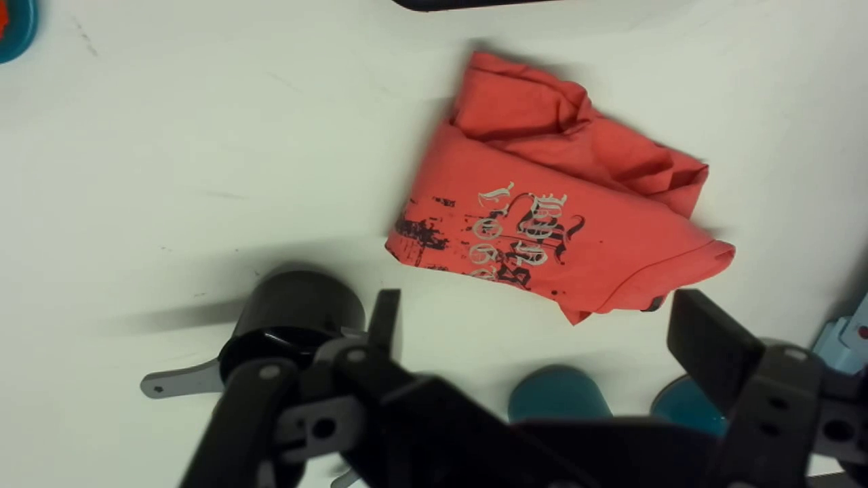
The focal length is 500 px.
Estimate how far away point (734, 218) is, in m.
0.472
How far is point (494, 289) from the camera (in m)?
0.486
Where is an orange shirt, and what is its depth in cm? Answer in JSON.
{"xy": [553, 202], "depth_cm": 38.5}
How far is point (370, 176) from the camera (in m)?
0.407
